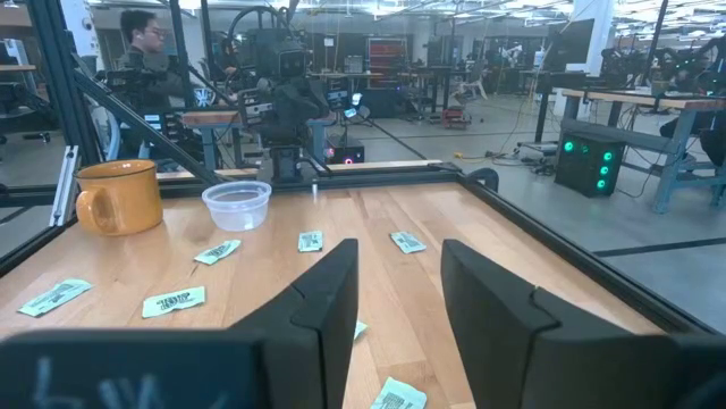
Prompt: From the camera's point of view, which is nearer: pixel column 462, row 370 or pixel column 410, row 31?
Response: Pixel column 462, row 370

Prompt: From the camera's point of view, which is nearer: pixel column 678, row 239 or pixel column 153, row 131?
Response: Pixel column 153, row 131

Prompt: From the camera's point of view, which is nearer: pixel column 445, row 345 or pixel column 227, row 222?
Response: Pixel column 445, row 345

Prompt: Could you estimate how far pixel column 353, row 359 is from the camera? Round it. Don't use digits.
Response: Thirteen inches

